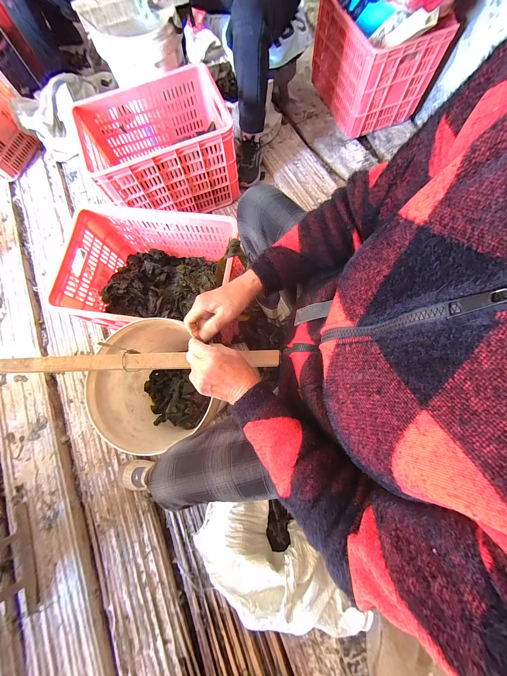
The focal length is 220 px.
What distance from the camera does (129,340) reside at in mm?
572

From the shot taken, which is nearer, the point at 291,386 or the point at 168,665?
the point at 291,386

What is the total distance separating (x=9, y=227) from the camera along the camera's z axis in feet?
3.375

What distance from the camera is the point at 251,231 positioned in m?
0.462

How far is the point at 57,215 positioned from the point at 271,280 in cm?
125.2

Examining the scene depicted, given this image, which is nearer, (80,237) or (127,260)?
(80,237)

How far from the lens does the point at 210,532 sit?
0.659m

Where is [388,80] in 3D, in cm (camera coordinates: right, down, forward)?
(55.4, -105.6, 89.3)

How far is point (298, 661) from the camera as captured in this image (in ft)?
2.141

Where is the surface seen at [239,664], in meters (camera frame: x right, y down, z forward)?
(-0.042, 0.992, 0.661)

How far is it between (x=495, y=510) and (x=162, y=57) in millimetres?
1343

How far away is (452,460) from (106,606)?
1.142 m

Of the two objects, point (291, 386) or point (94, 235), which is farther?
point (94, 235)

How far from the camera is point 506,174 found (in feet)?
0.449

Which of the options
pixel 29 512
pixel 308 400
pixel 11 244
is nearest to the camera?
pixel 308 400

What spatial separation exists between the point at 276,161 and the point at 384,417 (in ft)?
4.273

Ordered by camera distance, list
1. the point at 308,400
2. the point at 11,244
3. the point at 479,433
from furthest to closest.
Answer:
the point at 11,244 > the point at 308,400 > the point at 479,433

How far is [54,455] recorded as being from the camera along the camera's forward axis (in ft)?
2.612

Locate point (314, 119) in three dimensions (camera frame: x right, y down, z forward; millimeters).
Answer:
(315, -1129, 1125)

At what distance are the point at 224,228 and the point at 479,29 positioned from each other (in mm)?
1232

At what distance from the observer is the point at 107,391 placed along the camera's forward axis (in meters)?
0.548

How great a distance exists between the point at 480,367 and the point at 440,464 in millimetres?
63

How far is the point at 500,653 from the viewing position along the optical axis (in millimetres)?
109
